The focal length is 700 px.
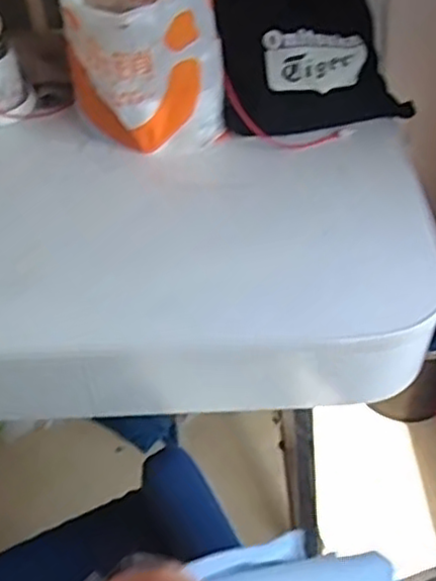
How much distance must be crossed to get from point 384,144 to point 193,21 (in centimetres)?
33.8

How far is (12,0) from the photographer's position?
3.693ft

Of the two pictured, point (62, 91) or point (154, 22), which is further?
point (62, 91)

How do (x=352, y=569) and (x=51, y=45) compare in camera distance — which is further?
(x=51, y=45)

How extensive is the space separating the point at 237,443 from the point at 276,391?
0.616 metres

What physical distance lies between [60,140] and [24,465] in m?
0.812

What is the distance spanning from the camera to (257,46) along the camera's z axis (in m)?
1.016

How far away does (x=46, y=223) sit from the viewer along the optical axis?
34.66 inches

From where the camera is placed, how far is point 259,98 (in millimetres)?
1039

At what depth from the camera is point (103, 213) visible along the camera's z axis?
35.18 inches

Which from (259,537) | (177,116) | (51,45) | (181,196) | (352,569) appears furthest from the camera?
(259,537)

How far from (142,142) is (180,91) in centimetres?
9.7

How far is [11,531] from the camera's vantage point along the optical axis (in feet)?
5.019

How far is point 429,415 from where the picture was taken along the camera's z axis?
1565mm

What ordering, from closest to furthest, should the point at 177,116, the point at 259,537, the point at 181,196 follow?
the point at 181,196 < the point at 177,116 < the point at 259,537

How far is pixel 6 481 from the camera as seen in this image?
1.546 metres

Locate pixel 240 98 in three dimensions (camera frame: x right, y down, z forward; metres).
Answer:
(0.033, -0.285, 1.044)

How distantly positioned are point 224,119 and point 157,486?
0.545m

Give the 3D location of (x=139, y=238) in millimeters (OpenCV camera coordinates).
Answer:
(-100, -66, 892)

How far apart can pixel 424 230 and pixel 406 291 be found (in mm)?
105

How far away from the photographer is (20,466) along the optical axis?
5.099ft

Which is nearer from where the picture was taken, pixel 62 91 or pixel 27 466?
pixel 62 91

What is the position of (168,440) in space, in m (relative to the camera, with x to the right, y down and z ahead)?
(-0.110, 0.333, 1.557)
